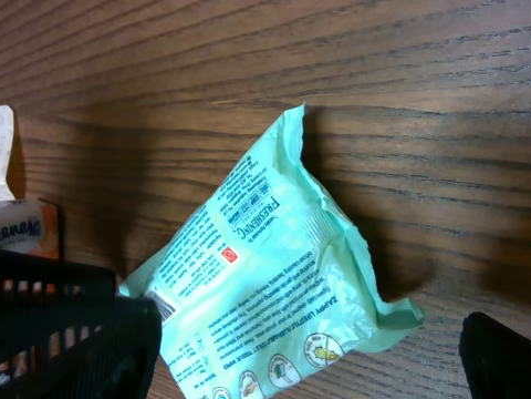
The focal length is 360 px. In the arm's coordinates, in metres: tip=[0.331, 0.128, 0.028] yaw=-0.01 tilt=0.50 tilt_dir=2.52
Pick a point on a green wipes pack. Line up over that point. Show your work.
Green wipes pack: at (260, 283)
Spot straight below the gripper: (329, 309)
Gap right in the picture ≈ -0.026 m
Gap up in the picture ≈ 0.003 m
Picture right, in the arm's axes = (cos(yaw), sin(yaw)) = (cos(-0.01), sin(-0.01)) = (1.000, -0.010)
Picture up, in the arm's axes = (-sin(yaw), cos(yaw)) = (0.010, 1.000)
Move = gap right * picture right + gap up * picture up = -0.026 * (1.000, -0.010) + 0.003 * (0.010, 1.000) = (-0.026, 0.003) m
Target = tip + move = (0.331, 0.128) + (-0.026, 0.003) = (0.305, 0.131) m
Length of the move = sqrt((-0.026)^2 + 0.003^2) = 0.026 m
Lined up before moving (within 0.02 m)? 0.026 >= 0.02, so no
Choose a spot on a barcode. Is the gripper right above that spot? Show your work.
Barcode: at (154, 295)
Spot straight below the gripper: (329, 309)
Gap right in the picture ≈ -0.080 m
Gap up in the picture ≈ -0.013 m, ignoring height (the point only appears above the landing spot because of the viewpoint)
Picture right, in the arm's axes = (cos(yaw), sin(yaw)) = (cos(-0.01), sin(-0.01)) = (1.000, -0.010)
Picture up, in the arm's axes = (-sin(yaw), cos(yaw)) = (0.010, 1.000)
Move = gap right * picture right + gap up * picture up = -0.080 * (1.000, -0.010) + (-0.013) * (0.010, 1.000) = (-0.080, -0.012) m
Target = tip + move = (0.331, 0.128) + (-0.080, -0.012) = (0.251, 0.116) m
Length of the move = sqrt((-0.080)^2 + (-0.012)^2) = 0.081 m
Lined up (within 0.02 m)? 0.081 >= 0.02, so no
